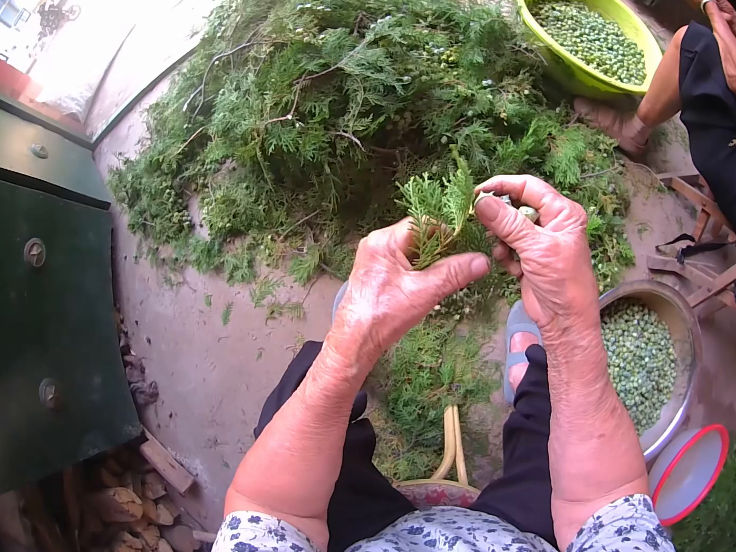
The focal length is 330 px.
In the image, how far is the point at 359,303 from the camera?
218 mm

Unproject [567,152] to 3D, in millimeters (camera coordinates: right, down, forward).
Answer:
(430, -274, 574)

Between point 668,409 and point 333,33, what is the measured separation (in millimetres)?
1119

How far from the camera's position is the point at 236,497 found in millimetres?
223

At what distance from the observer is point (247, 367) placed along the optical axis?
777 millimetres

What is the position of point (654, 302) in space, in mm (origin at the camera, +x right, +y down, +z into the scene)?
(671, 67, 543)

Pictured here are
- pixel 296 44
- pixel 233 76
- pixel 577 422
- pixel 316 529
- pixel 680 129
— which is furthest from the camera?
pixel 680 129

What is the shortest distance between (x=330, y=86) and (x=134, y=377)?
1.018 m

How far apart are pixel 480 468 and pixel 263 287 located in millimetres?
707

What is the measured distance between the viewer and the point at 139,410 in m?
0.811

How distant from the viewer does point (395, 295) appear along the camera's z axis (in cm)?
21.0

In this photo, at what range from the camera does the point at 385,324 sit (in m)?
0.210

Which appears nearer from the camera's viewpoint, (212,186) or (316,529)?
(316,529)

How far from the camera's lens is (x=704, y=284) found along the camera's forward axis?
1.476ft

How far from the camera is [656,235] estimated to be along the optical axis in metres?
0.606

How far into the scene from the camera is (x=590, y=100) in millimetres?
598

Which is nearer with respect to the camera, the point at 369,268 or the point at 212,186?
the point at 369,268

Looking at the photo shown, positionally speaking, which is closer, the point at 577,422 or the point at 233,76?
the point at 577,422

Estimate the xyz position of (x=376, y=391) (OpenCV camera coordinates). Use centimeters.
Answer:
(1.6, 26.4, 71.5)

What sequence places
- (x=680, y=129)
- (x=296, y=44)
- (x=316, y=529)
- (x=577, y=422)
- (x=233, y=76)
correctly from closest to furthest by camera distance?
(x=577, y=422), (x=316, y=529), (x=296, y=44), (x=233, y=76), (x=680, y=129)

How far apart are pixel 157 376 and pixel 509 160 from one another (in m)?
1.113

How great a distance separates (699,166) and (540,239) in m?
0.671

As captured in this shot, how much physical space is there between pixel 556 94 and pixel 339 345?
2.668ft
